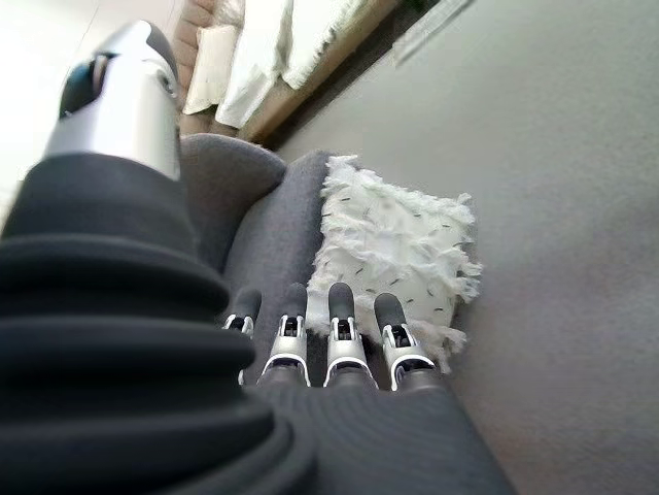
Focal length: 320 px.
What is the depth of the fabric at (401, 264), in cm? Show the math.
Real span ≈ 37.7 cm
Edge pixels: (324, 241), (476, 287)
Apparent span = sqrt((476 - 324)^2 + (287 - 241)^2) = 159 px
Depth = focal length * real span / apparent span = 320 * 37.7 / 159 = 75.9 cm
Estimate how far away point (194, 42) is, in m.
2.593
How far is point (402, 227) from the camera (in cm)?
72.0
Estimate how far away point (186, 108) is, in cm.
254.8
